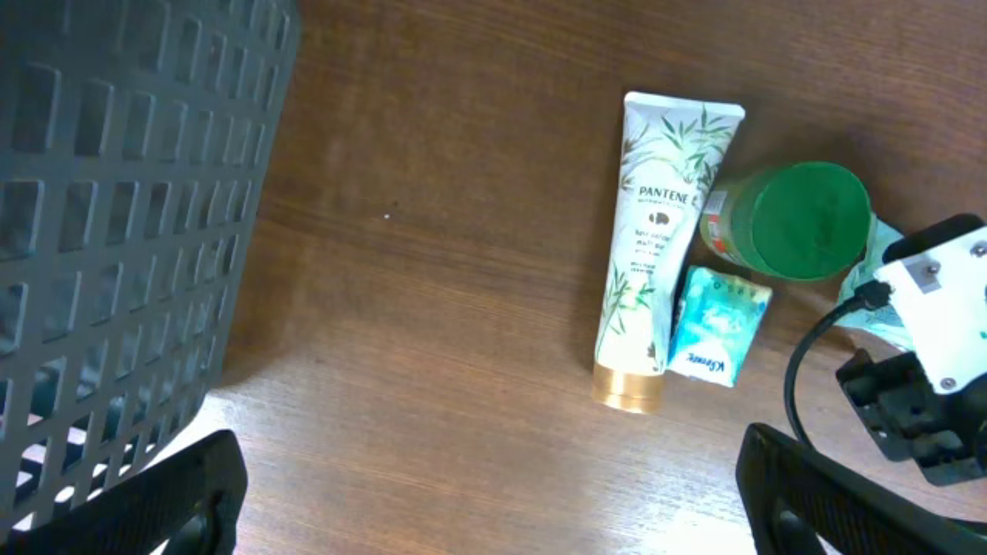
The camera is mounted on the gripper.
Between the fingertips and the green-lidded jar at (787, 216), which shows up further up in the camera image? The green-lidded jar at (787, 216) is further up in the camera image.
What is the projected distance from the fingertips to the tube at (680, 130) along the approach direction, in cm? Estimated 26.5 centimeters.
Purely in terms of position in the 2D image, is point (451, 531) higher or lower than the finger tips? In the 2D image, point (451, 531) appears lower than the finger tips.
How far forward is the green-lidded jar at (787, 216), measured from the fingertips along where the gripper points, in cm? Roughly 19.1 centimeters ahead of the tips.
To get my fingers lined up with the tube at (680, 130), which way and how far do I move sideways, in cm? Roughly 12.1 centimeters right.
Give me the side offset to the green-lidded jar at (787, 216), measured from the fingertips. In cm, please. Should be 16.1 centimeters right.
